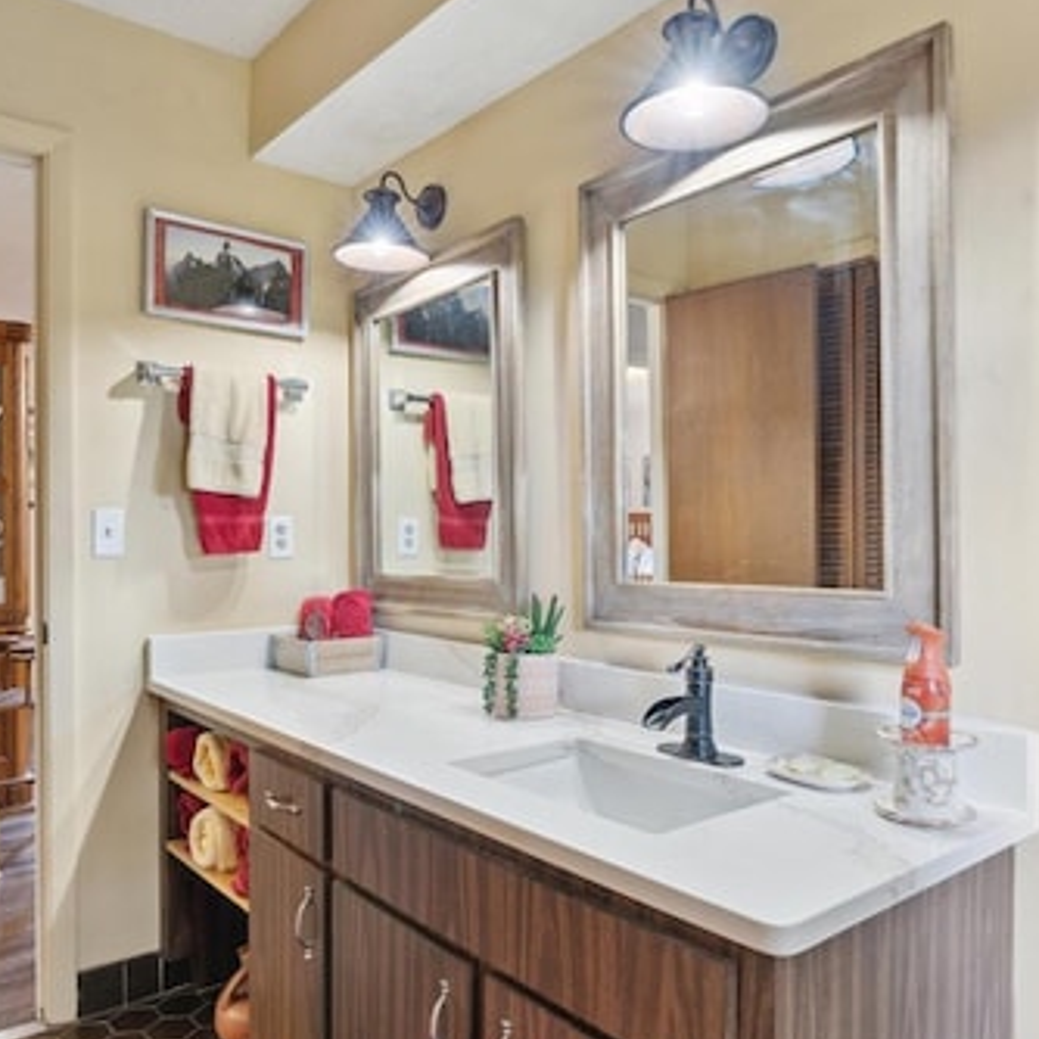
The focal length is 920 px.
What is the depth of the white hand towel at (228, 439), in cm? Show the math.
Edge pixels: (230, 370), (221, 495)
Actual size ≈ 31.8 cm
Size in pixels = √((230 - 221)² + (495 - 370)²) = 125 px
Distance from the camera = focal length × actual size / size in pixels = 920 × 31.8 / 125 = 234.0 cm
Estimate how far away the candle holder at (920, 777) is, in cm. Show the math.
Edge pixels: (951, 729), (951, 828)
Actual size ≈ 12.7 cm
Size in pixels = 828 - 729 = 99 px
Distance from the camera = focal length × actual size / size in pixels = 920 × 12.7 / 99 = 118.0 cm
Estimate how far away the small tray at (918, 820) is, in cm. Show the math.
Edge pixels: (875, 813), (976, 816)
Actual size ≈ 13.0 cm
Size in pixels = √((976 - 875)² + (816 - 813)²) = 101 px
Distance from the camera = focal length × actual size / size in pixels = 920 × 13.0 / 101 = 118.4 cm
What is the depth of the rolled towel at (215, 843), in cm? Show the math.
Edge pixels: (212, 806), (212, 871)
Actual size ≈ 15.1 cm
Size in pixels = 871 - 806 = 65 px
Distance from the camera = focal length × actual size / size in pixels = 920 × 15.1 / 65 = 213.7 cm
